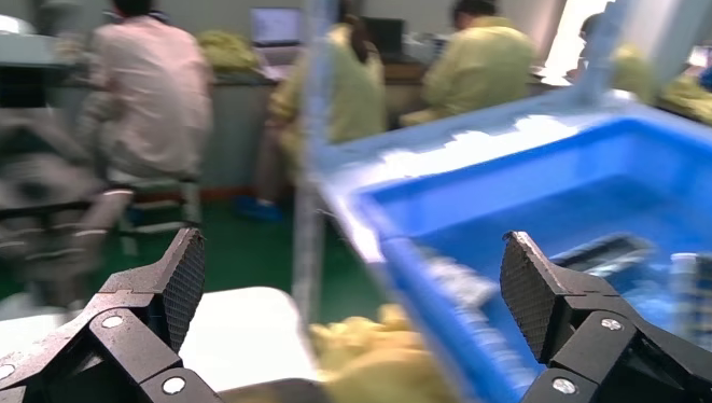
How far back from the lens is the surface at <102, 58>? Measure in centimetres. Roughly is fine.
It's about 189 centimetres away.

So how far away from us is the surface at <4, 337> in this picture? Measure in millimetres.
Its depth is about 644 millimetres.

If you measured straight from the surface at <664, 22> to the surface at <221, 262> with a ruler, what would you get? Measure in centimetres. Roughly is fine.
roughly 265 centimetres

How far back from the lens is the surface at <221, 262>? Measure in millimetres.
It's 2236 millimetres away.

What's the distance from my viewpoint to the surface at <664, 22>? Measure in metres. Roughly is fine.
About 2.63 metres.

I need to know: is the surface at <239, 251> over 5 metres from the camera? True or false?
False

